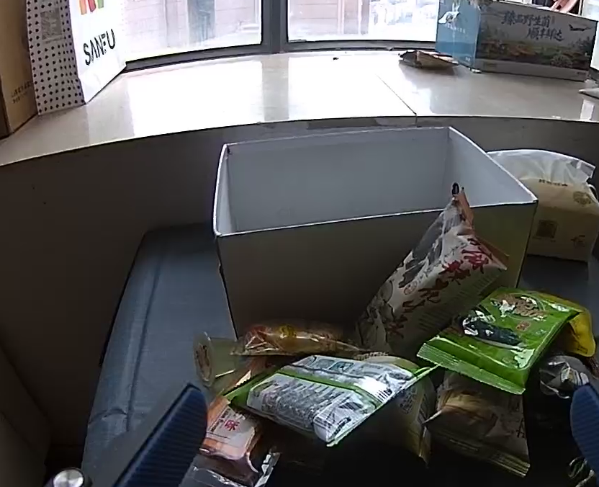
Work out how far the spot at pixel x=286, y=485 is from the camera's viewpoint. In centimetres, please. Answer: around 28.9 centimetres
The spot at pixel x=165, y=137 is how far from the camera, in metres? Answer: around 0.543 metres
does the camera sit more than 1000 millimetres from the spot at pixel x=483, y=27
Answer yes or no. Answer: no
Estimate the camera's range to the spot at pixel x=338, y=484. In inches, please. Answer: around 11.2 inches
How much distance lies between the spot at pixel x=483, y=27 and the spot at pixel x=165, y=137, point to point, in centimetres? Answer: around 64.1 centimetres
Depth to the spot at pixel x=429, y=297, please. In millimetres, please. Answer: around 312 millimetres
